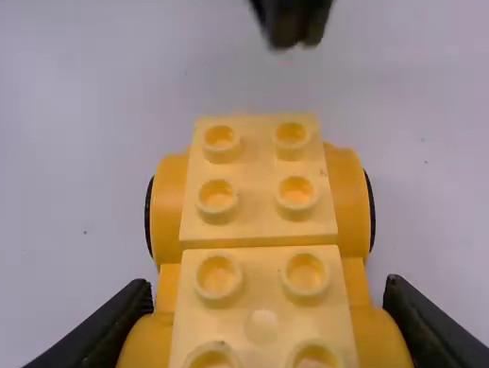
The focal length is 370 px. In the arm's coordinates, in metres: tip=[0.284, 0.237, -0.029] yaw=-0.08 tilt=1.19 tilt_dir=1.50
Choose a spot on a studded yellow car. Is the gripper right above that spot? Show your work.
Studded yellow car: at (253, 187)
Spot straight below the gripper: (266, 299)
Error right in the picture ≈ -0.002 m
Error up in the picture ≈ 0.014 m
Picture right, in the arm's axes = (cos(yaw), sin(yaw)) = (cos(-0.08), sin(-0.08)) = (0.997, -0.080)
Picture up, in the arm's axes = (-sin(yaw), cos(yaw)) = (0.080, 0.997)
Move = error right × picture right + error up × picture up = -0.002 × (0.997, -0.080) + 0.014 × (0.080, 0.997) = (-0.001, 0.014) m
New position = tip + move = (0.284, 0.237) + (-0.001, 0.014) = (0.283, 0.251) m
Distance to move = √((-0.001)² + 0.014²) = 0.014 m
Lined up (within 0.02 m)? 0.014 < 0.02, so yes
